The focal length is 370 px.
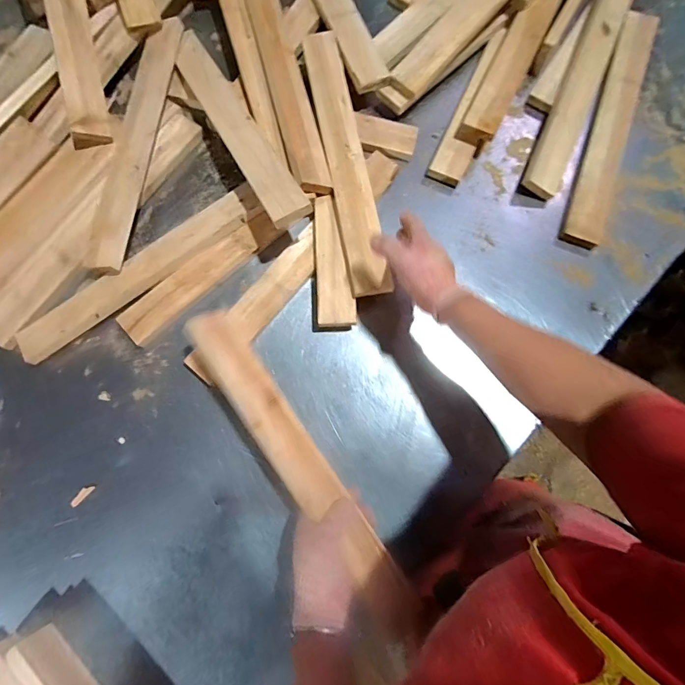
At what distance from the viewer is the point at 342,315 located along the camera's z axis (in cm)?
57.9

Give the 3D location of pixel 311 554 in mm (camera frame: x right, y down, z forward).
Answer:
(-37, 252, 443)

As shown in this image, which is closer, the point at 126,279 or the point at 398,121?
the point at 126,279

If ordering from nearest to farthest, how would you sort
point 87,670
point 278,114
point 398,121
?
point 87,670
point 278,114
point 398,121

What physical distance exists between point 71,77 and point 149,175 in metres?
0.203

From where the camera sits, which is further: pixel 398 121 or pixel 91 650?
pixel 398 121

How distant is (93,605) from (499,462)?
2.047 feet

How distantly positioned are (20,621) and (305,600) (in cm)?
44.4

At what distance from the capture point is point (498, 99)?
0.653 metres

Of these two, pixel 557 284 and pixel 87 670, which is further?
pixel 557 284

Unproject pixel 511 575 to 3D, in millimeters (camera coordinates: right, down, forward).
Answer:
(121, 167, 267)

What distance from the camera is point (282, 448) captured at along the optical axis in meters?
0.479

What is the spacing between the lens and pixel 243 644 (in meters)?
0.517

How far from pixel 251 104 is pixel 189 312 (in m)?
0.370

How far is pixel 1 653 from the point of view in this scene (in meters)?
0.475

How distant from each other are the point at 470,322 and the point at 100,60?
2.581 feet

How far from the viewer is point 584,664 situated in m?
0.190

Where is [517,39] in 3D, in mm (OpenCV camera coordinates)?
(330, -570, 700)

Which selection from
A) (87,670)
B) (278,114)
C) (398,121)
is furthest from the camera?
(398,121)

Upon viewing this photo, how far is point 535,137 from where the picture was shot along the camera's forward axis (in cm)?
70.8

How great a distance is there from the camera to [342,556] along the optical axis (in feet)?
1.498

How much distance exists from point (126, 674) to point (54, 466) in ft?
1.013

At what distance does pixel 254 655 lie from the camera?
20.25 inches
